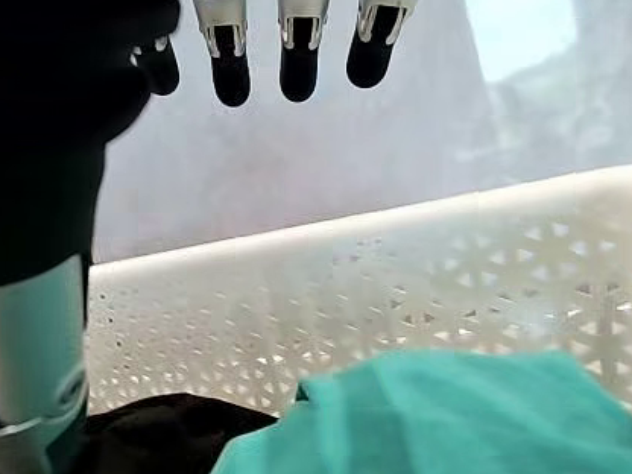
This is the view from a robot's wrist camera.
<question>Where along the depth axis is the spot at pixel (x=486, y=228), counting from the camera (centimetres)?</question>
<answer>Maybe 28.9 centimeters.</answer>
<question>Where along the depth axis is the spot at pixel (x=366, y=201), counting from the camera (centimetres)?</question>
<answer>Maybe 50.5 centimeters.</answer>
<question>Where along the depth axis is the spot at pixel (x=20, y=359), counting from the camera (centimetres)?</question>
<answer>Maybe 7.1 centimeters.</answer>
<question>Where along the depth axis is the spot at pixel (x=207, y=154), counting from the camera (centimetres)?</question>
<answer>Maybe 52.4 centimeters.</answer>
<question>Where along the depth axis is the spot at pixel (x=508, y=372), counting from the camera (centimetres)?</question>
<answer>Maybe 15.5 centimeters.</answer>
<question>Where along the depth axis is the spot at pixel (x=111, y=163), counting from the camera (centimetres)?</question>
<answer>Maybe 54.1 centimeters.</answer>
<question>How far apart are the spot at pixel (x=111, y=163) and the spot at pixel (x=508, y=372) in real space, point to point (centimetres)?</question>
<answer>50.5 centimeters or so.</answer>
